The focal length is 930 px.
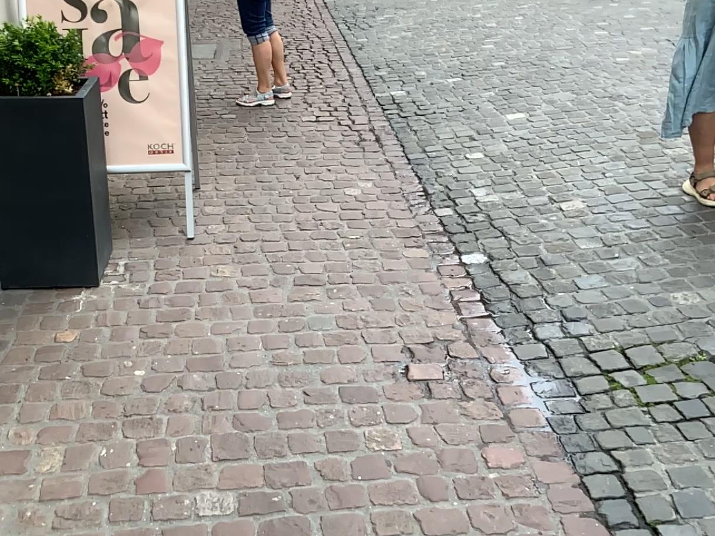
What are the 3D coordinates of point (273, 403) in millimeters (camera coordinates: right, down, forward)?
(-238, 381, 2648)

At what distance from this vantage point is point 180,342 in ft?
9.73

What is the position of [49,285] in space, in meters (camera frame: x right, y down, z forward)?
(-1.10, 0.06, 3.29)

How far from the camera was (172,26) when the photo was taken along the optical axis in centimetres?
362

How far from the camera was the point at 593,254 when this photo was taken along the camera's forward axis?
3.57 m

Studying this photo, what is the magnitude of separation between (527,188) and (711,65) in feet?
3.12

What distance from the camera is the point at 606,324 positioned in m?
3.07

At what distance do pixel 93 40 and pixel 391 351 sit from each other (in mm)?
1783

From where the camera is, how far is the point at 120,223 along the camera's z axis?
155 inches

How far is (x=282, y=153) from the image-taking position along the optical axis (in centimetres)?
487

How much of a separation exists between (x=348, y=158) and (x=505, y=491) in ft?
9.06

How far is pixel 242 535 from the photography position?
7.00ft

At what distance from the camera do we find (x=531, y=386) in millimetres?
2761

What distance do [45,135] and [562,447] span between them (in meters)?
1.92

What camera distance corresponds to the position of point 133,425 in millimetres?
2526

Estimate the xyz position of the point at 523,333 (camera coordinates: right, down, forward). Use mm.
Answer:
(525, 206, 3050)
